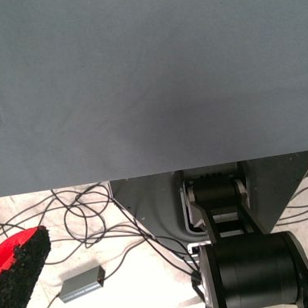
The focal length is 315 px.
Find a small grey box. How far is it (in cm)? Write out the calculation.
Position in the image: (81, 283)
Edges: (59, 294), (104, 273)
Size in the image = sqrt((104 - 59)^2 + (294 - 273)^2) = 50 px
Actual size: about 22.5 cm
Depth = focal length * actual size / size in the image = 315 * 22.5 / 50 = 141.8 cm
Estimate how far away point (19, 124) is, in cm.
24.0
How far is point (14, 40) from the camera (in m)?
0.211
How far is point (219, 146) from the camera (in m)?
0.264
